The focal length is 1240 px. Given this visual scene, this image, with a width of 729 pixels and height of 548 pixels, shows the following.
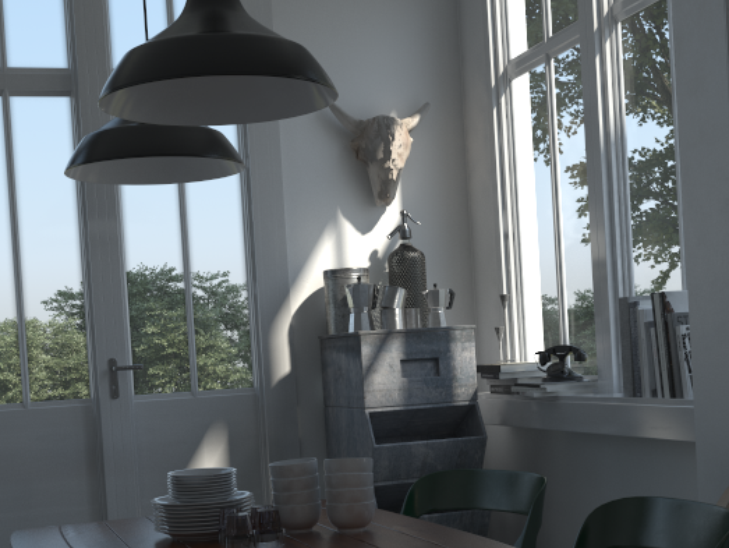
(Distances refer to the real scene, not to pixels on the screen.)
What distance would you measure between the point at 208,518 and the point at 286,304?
216 cm

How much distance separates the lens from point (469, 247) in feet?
19.3

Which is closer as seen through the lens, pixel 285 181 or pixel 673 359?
pixel 673 359

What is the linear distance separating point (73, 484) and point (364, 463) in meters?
2.19

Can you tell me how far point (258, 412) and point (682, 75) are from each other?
2540mm

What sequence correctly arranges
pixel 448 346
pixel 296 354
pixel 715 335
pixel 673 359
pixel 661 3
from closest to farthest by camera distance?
pixel 715 335, pixel 673 359, pixel 661 3, pixel 448 346, pixel 296 354

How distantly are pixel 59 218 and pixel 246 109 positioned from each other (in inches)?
74.7

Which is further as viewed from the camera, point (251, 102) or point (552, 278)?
point (552, 278)

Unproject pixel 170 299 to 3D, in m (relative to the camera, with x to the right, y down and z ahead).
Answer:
(-0.85, 0.11, 5.48)

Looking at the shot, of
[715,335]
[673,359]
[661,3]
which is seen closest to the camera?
[715,335]

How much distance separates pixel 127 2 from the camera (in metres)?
5.53

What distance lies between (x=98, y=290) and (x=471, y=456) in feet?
5.70

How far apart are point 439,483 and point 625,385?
0.76 metres

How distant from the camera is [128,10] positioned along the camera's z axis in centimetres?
553

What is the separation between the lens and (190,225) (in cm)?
553

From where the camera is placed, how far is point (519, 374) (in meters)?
5.04

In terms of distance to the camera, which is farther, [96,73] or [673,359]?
[96,73]

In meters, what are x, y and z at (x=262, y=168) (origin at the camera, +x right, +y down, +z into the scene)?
(-0.45, -0.47, 5.57)

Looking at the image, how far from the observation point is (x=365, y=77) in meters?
5.78

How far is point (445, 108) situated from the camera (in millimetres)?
5887

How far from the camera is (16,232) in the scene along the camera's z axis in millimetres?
5280

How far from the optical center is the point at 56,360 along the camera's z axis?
17.4ft

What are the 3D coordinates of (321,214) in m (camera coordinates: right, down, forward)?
(-0.20, -0.27, 5.66)
